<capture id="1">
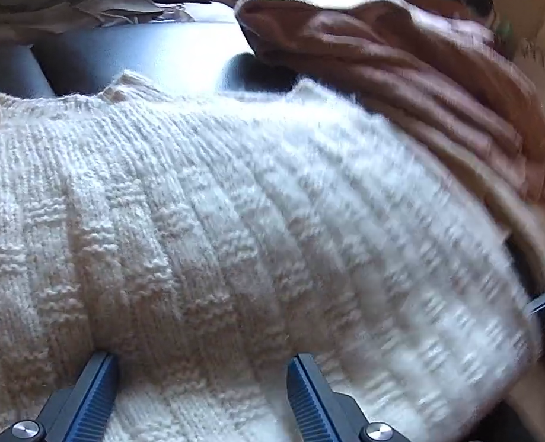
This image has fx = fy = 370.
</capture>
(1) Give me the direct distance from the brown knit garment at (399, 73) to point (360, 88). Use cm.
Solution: 6
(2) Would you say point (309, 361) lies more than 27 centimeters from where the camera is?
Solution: No.
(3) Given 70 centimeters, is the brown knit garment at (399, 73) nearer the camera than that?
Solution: Yes.
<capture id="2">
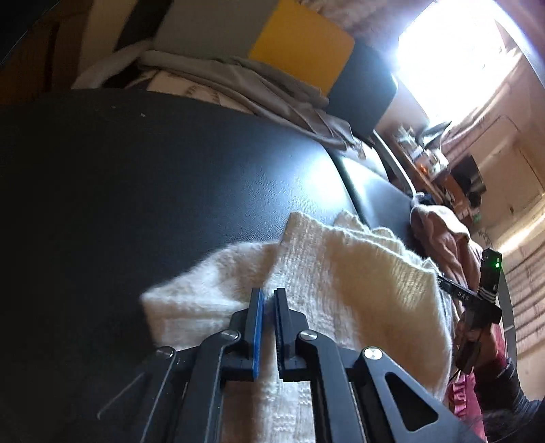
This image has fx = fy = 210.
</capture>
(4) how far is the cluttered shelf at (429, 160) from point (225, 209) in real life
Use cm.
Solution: 167
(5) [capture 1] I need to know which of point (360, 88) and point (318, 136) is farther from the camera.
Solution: point (360, 88)
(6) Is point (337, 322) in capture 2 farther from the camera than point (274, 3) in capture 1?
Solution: No.
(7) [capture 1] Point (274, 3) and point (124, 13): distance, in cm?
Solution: 49
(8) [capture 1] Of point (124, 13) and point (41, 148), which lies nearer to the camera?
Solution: point (41, 148)
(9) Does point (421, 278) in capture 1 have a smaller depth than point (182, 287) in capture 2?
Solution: No.
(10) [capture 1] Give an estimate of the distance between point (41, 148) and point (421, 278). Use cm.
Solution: 18
